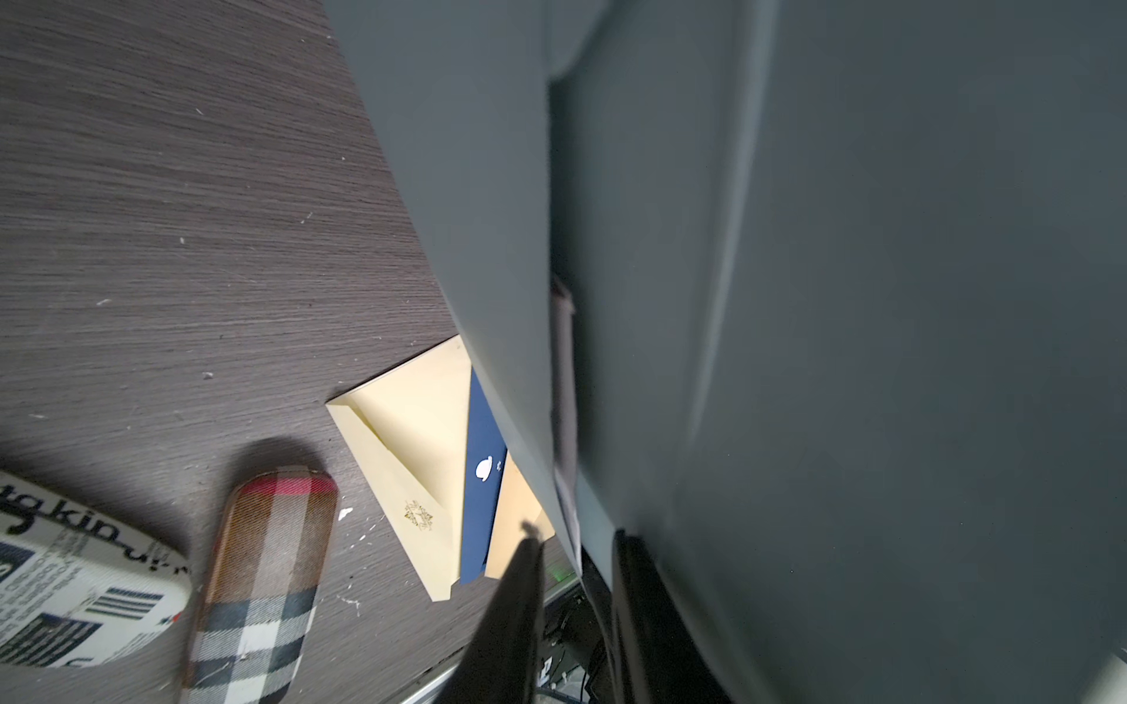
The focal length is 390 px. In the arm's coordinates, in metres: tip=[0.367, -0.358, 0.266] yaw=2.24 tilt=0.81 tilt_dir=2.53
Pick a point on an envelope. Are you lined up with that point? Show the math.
Envelope: pixel (401, 416)
Going straight down, the gripper lands at: (312, 349)
Gap right in the picture ~ 0.050 m
Gap up in the picture ~ -0.061 m
Picture right, in the arm's axes = (cos(yaw), sin(yaw)) = (cos(2.24), sin(2.24)) = (-0.620, 0.784)
Picture up, in the arm's axes = (-sin(yaw), cos(yaw)) = (-0.784, -0.620)
Move = gap right * picture right + gap up * picture up = 0.050 * (-0.620, 0.784) + (-0.061) * (-0.784, -0.620) = (0.017, 0.077) m
Target = tip + move = (0.367, -0.358) + (0.017, 0.077) = (0.384, -0.281) m
Distance to move = sqrt(0.017**2 + 0.077**2) = 0.079 m
Lined up (within 0.02 m)? 0.079 >= 0.02, so no
